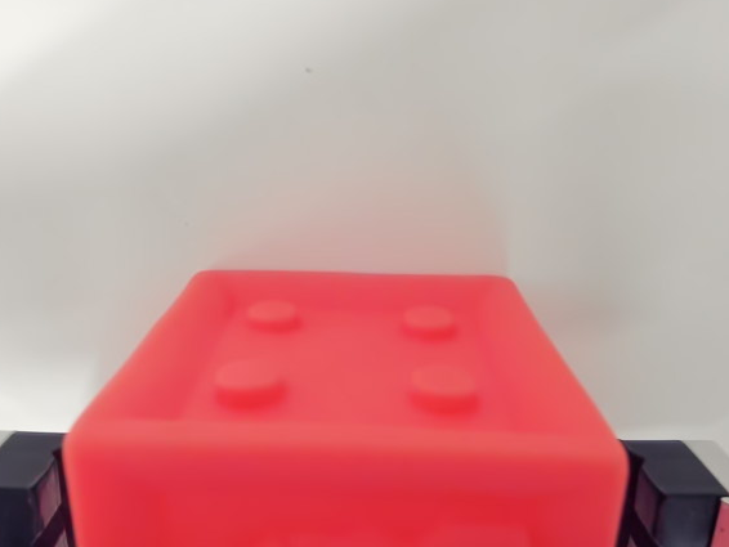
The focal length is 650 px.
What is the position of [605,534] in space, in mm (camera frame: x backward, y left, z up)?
(-68, -25, -27)

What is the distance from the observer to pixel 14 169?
105 mm

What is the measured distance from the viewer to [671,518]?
8.7cm

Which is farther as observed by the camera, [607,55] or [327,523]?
[607,55]

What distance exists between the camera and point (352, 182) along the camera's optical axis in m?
0.106

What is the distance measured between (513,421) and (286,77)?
62mm

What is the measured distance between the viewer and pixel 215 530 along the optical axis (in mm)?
68

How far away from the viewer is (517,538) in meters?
0.068

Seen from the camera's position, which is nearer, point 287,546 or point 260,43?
point 287,546

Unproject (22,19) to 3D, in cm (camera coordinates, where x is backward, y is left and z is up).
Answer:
(-9.9, 5.1, 3.8)

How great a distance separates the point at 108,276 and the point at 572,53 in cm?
8.3

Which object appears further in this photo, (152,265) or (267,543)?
(152,265)

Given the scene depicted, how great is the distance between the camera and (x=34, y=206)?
10.7cm

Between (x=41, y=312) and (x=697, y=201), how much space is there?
0.363ft

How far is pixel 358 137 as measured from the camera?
10.4 cm

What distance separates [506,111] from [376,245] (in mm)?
29

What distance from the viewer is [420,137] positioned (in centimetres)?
10.4

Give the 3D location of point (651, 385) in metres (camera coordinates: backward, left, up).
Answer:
(-0.116, -0.050, -0.020)

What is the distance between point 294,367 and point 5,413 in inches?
2.69

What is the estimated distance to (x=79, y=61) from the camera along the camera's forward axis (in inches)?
3.96

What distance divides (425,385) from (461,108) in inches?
1.89
